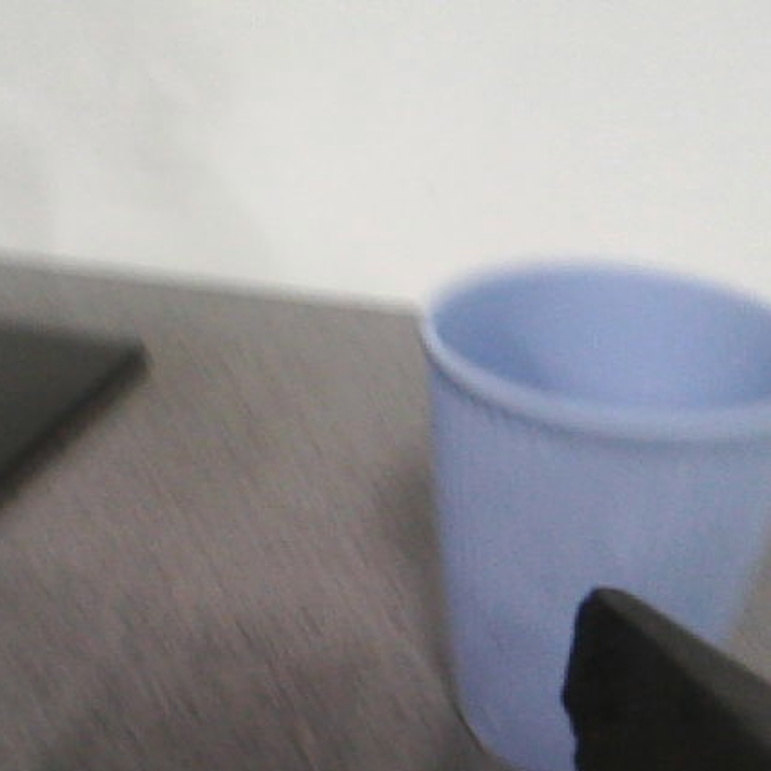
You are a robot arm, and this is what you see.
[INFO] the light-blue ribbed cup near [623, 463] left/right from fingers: right 6.4cm
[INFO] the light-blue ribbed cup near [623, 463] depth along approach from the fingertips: 4.5cm
